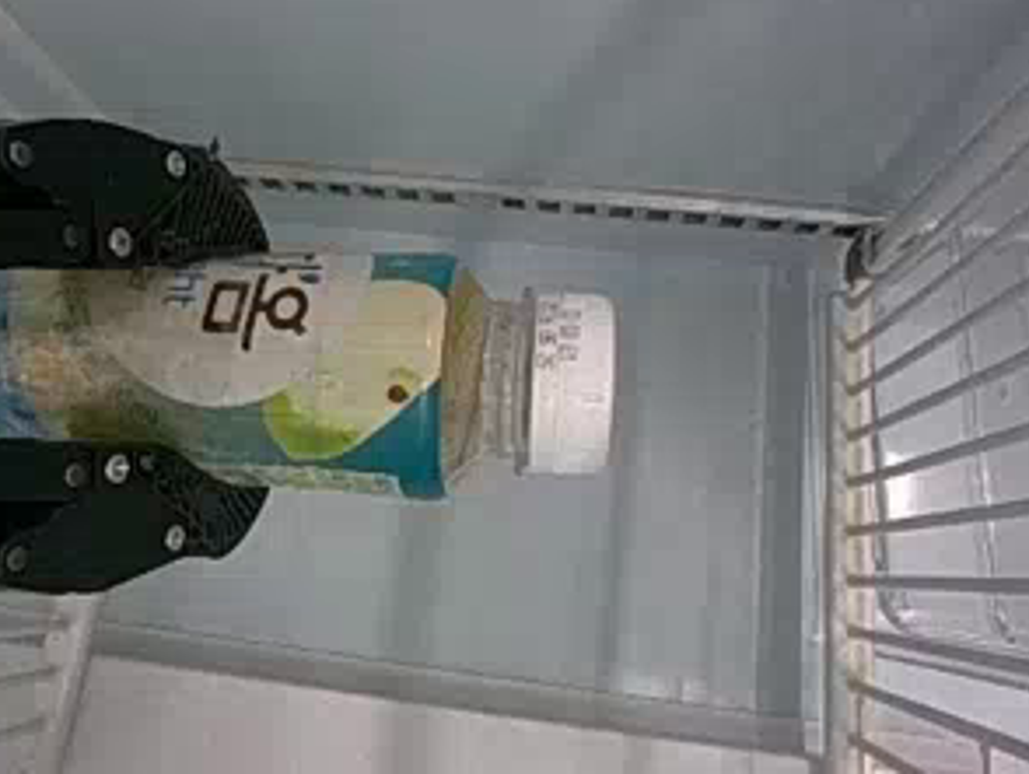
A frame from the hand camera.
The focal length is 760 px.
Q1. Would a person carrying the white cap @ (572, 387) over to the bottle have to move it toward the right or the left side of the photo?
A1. left

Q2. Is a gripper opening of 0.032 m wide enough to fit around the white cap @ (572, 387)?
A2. yes

